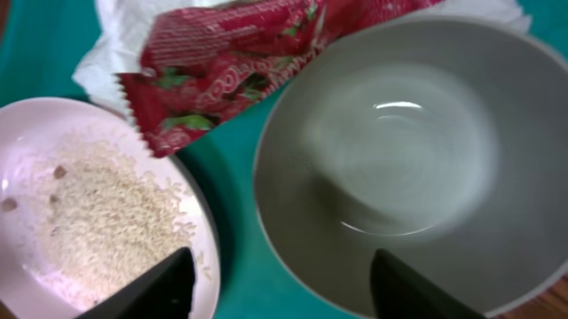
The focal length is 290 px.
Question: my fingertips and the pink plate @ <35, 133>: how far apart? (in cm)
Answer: About 18.3 cm.

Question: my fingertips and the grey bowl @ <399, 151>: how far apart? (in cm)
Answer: About 8.6 cm.

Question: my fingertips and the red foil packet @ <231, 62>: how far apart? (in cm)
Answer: About 7.1 cm.

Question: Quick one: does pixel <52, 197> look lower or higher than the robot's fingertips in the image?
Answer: Higher.

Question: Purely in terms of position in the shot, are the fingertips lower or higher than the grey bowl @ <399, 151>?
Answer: Lower.

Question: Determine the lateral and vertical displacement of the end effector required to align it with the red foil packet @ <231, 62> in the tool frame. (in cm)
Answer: Left by 1.8 cm and up by 6.0 cm.

